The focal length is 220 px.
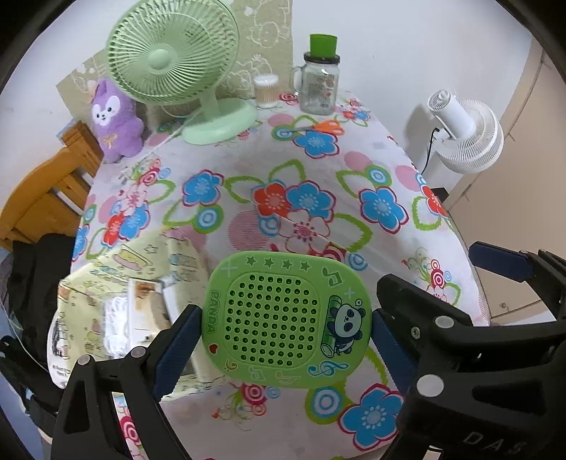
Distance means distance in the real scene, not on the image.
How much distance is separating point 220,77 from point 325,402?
0.468 metres

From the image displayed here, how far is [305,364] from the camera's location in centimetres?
10.0

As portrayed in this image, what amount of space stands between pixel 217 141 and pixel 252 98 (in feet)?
0.645

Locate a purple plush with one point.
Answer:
[113,120]

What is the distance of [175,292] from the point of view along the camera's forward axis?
0.530ft

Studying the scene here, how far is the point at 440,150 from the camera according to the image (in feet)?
1.738

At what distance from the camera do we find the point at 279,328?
10.4cm

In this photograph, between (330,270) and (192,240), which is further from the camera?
(192,240)

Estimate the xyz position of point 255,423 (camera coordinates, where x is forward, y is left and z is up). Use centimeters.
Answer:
(18.8, 3.4, -20.3)

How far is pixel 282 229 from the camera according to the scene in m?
0.292

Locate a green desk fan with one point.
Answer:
(177, 60)

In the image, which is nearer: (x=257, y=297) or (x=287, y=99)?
(x=257, y=297)

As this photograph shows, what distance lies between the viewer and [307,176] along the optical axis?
33.1 cm

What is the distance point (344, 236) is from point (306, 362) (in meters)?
0.210

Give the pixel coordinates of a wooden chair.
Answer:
(46,191)

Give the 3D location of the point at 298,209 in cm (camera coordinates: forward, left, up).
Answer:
(30.5, -1.9, 5.4)

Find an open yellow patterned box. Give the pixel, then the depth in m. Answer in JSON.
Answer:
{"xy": [117, 283], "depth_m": 0.211}

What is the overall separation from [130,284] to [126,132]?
1.200ft

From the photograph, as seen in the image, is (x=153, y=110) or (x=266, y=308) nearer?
(x=266, y=308)

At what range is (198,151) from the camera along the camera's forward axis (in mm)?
371

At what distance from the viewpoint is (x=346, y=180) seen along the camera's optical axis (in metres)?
0.327

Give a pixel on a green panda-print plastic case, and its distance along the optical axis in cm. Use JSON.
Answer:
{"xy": [287, 318], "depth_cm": 10.7}

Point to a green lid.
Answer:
(323,46)
